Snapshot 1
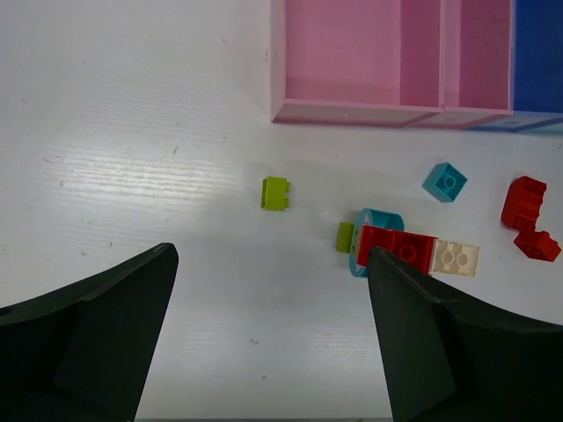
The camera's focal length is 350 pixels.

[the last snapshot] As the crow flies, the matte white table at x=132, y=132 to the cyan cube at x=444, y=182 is 0.327 meters.
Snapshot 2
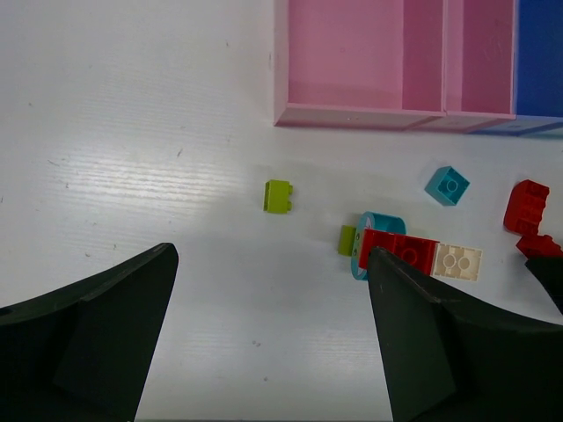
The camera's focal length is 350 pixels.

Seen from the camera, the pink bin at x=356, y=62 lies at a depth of 0.370 meters.
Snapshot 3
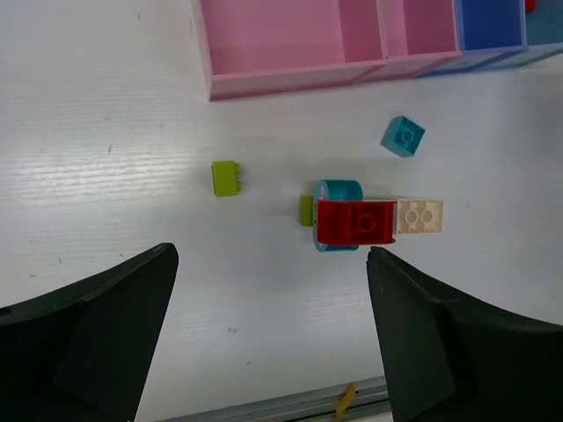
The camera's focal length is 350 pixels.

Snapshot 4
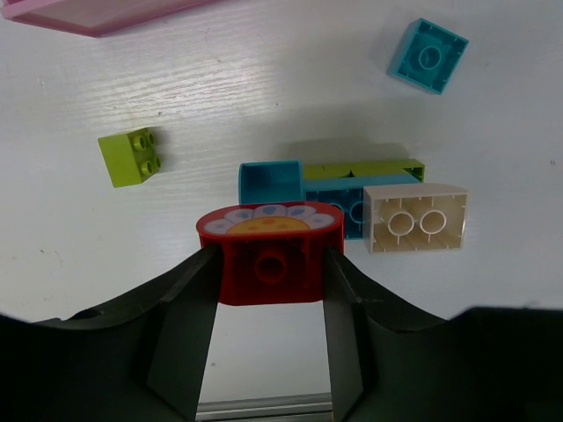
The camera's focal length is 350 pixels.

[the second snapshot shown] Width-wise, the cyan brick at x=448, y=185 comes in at 0.038 meters.
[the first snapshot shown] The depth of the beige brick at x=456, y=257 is 0.314 meters.
